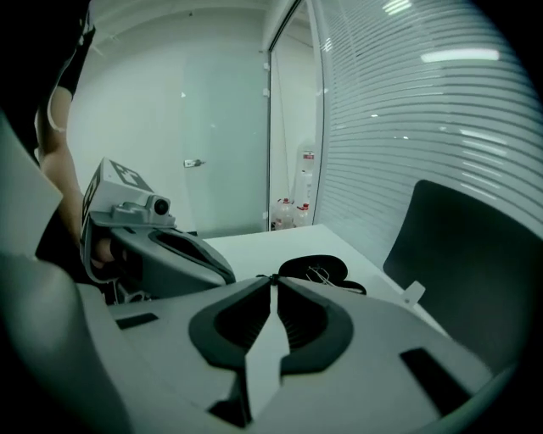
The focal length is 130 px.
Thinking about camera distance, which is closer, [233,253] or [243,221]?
[233,253]

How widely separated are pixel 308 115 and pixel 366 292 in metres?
1.93

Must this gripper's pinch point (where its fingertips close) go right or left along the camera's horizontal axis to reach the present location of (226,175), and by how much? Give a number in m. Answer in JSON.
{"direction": "left", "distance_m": 0.460}

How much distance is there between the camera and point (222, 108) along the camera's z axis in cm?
95.8

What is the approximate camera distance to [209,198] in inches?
49.64

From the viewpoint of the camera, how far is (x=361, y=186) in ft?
1.09

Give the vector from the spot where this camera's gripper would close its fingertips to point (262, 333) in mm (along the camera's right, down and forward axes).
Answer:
(-9, 140, 62)

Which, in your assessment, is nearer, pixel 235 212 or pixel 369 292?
pixel 369 292

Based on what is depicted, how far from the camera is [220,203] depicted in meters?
1.31

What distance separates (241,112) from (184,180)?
0.89m

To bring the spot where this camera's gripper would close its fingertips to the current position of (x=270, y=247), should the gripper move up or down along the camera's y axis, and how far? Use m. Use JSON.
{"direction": "down", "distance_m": 0.039}

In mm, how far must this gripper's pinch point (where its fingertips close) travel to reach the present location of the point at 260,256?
249

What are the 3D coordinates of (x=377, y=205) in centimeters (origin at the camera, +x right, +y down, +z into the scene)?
(28.8, -3.4, 28.7)

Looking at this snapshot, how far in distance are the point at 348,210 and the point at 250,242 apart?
34.5 centimetres

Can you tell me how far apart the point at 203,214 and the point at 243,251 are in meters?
1.16

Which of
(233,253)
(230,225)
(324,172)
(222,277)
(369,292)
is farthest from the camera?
(230,225)

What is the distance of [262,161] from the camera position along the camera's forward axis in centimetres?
125.6

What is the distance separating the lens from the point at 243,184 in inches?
51.17

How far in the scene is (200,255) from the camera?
10.1 centimetres

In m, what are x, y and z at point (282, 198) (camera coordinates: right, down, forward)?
(0.136, -0.257, 1.689)

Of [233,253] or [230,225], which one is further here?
[230,225]

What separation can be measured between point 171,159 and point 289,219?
1.50 m

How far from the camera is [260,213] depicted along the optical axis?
1.46 meters

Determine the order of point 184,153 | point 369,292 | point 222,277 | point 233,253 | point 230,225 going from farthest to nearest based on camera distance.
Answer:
1. point 230,225
2. point 184,153
3. point 233,253
4. point 369,292
5. point 222,277

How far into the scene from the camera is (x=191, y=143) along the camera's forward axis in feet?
3.32

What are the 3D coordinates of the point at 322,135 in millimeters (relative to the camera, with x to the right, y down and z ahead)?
(204, -332, 438)

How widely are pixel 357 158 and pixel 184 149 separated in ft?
4.59
